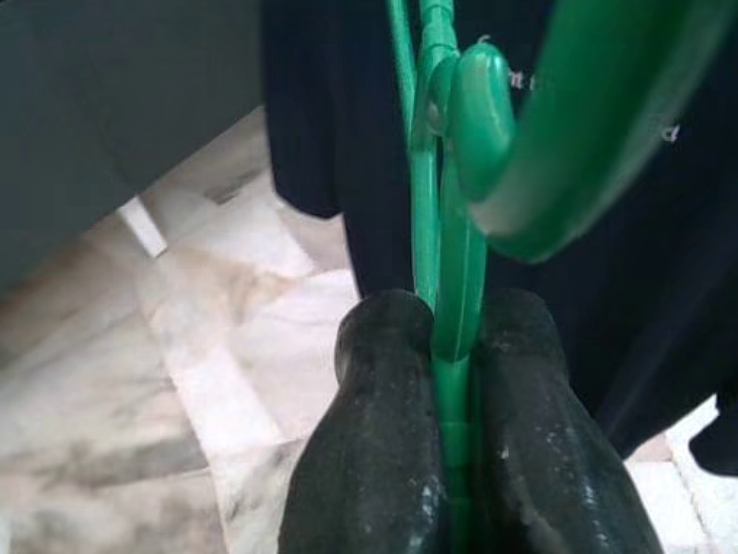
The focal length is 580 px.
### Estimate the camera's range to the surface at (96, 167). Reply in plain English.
From the lens, the surface at (96, 167) is about 84.6 centimetres away.

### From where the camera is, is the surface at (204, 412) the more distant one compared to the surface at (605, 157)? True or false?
true

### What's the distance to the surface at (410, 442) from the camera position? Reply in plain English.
The distance from the camera to the surface at (410, 442) is 6.1 centimetres.

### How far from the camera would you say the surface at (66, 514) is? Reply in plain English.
The camera's distance to the surface at (66, 514) comes out to 82.2 centimetres.

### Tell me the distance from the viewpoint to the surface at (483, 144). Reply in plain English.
Measured from the camera, the surface at (483, 144) is 6.8 centimetres away.

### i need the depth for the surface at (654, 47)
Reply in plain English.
Along the camera's viewing axis, the surface at (654, 47) is 4.2 centimetres out.

